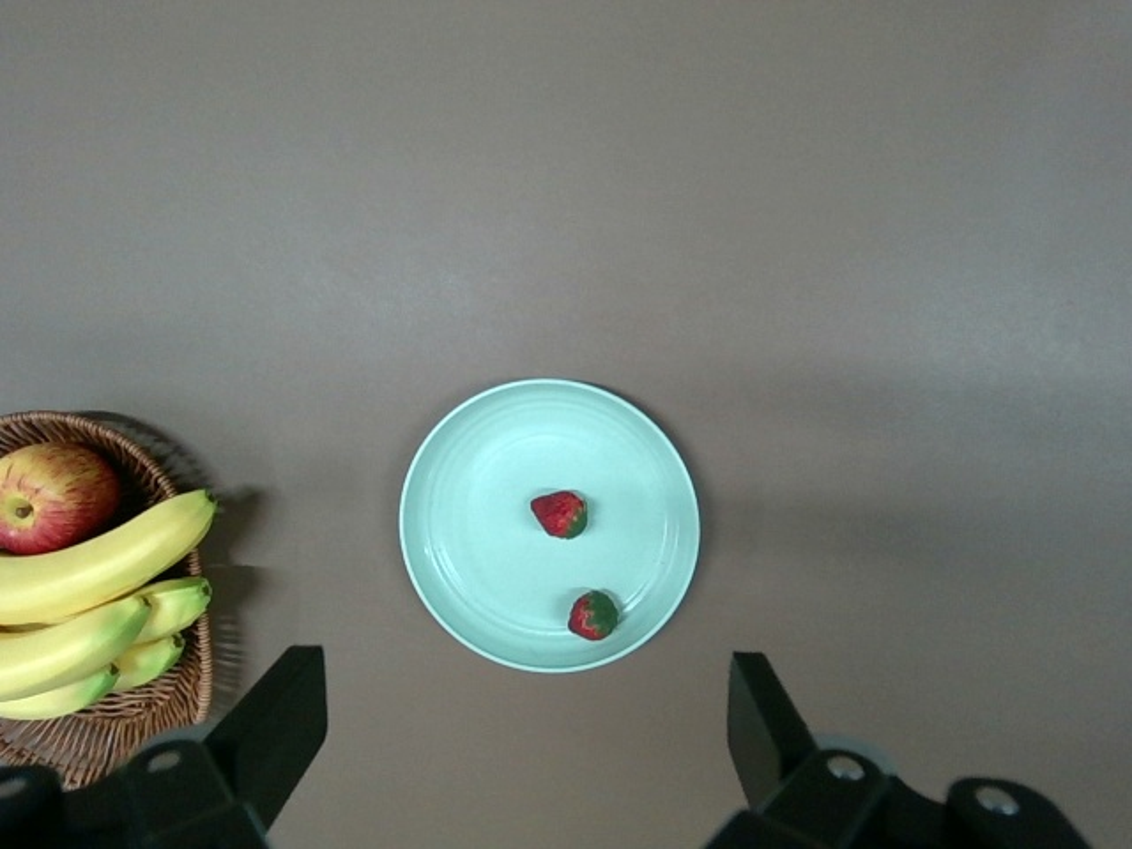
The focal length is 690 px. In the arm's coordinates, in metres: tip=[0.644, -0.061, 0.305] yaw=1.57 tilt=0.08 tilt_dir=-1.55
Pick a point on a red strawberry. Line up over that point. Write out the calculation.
Red strawberry: pixel (559, 512)
Spot straight below the gripper: (592, 483)
Offset right in the picture ≈ -0.020 m
Offset up in the picture ≈ -0.014 m
Picture right, in the arm's axes = (cos(yaw), sin(yaw)) = (cos(1.57), sin(1.57)) = (0.001, 1.000)
Picture up, in the arm's axes = (-sin(yaw), cos(yaw)) = (-1.000, 0.001)
Move = offset right · picture right + offset up · picture up = -0.020 · (0.001, 1.000) + (-0.014) · (-1.000, 0.001) = (0.014, -0.020) m
Target = tip + move = (0.644, -0.061) + (0.014, -0.020) = (0.658, -0.081) m
Length of the move = √(0.014² + (-0.020)²) = 0.024 m
Lined up before moving (within 0.02 m)? 0.024 ≥ 0.02, so no
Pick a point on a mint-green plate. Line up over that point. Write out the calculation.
Mint-green plate: pixel (497, 582)
Spot straight below the gripper: (592, 483)
Offset right in the picture ≈ -0.068 m
Offset up in the picture ≈ -0.070 m
Picture right, in the arm's axes = (cos(yaw), sin(yaw)) = (cos(1.57), sin(1.57)) = (0.001, 1.000)
Picture up, in the arm's axes = (-sin(yaw), cos(yaw)) = (-1.000, 0.001)
Move = offset right · picture right + offset up · picture up = -0.068 · (0.001, 1.000) + (-0.070) · (-1.000, 0.001) = (0.070, -0.068) m
Target = tip + move = (0.644, -0.061) + (0.070, -0.068) = (0.714, -0.129) m
Length of the move = √(0.070² + (-0.068)²) = 0.098 m
Lined up before moving (within 0.02 m)? 0.098 ≥ 0.02, so no
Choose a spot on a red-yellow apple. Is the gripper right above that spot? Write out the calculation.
Red-yellow apple: pixel (61, 490)
Spot straight below the gripper: (592, 483)
Offset right in the picture ≈ -0.335 m
Offset up in the picture ≈ 0.007 m
Picture right, in the arm's axes = (cos(yaw), sin(yaw)) = (cos(1.57), sin(1.57)) = (0.001, 1.000)
Picture up, in the arm's axes = (-sin(yaw), cos(yaw)) = (-1.000, 0.001)
Move = offset right · picture right + offset up · picture up = -0.335 · (0.001, 1.000) + 0.007 · (-1.000, 0.001) = (-0.007, -0.335) m
Target = tip + move = (0.644, -0.061) + (-0.007, -0.335) = (0.637, -0.396) m
Length of the move = √((-0.007)² + (-0.335)²) = 0.335 m
Lined up (within 0.02 m)? 0.335 ≥ 0.02, so no
